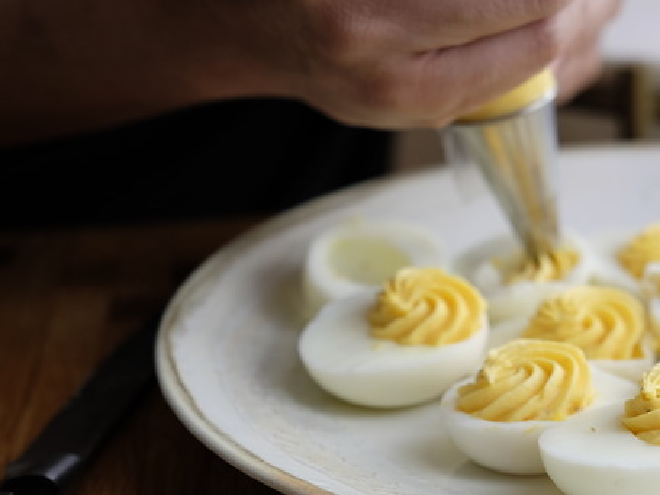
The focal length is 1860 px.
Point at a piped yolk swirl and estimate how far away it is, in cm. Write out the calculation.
Location: (528, 383)
Edges: (459, 395), (589, 372)
Span in the image = sqrt((589 - 459)^2 + (395 - 372)^2) = 132 px
True span: about 3.4 cm
Distance from the camera = focal length * true span / span in the image = 1860 * 3.4 / 132 = 47.9 cm
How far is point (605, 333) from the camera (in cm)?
51.8
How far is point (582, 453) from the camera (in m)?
0.448
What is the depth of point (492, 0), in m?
0.478
